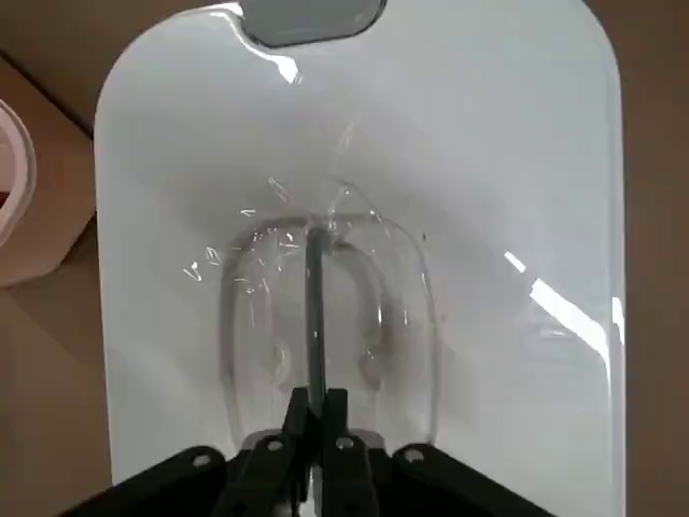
Now determine: pixel (25, 176) or pixel (560, 347), which is farther from the camera?
Answer: pixel (25, 176)
Now determine: pixel (576, 32) or pixel (188, 439), which is farther from the camera?
Answer: pixel (188, 439)
Find the distance between pixel (576, 32) and pixel (188, 439). Measure in centimeters. Just the number.
Answer: 23
How far away does pixel (600, 61) sit from the point where this was shot in centimeters? Just the number.
Answer: 16
Pixel (377, 140) is how far from pixel (560, 347) in centimeters? Just the number.
Answer: 11
Work out how far pixel (445, 182) is from the camera's viewpoint. Measure in centimeters. Just the number.
Answer: 17
In this picture, how far from the camera is pixel (377, 140) in centimeters? Just the number.
Answer: 18
